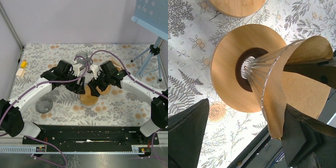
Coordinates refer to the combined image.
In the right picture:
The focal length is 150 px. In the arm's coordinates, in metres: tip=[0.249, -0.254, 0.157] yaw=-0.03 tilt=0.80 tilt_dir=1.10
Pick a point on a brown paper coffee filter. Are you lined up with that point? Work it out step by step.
Brown paper coffee filter: pixel (307, 52)
Spot straight below the gripper: (227, 93)
Error right in the picture ~ 0.061 m
Error up in the picture ~ 0.051 m
Picture right, in the arm's axes = (cos(yaw), sin(yaw)) = (cos(-0.03), sin(-0.03)) = (1.000, -0.030)
Picture up, in the arm's axes = (-sin(yaw), cos(yaw)) = (0.030, 1.000)
Move = error right * picture right + error up * picture up = 0.061 * (1.000, -0.030) + 0.051 * (0.030, 1.000) = (0.063, 0.049) m
Goal = tip + move = (0.249, -0.254) + (0.063, 0.049) = (0.312, -0.205) m
Length of the move = sqrt(0.063**2 + 0.049**2) = 0.080 m
Lined up (within 0.02 m)? 0.080 >= 0.02, so no
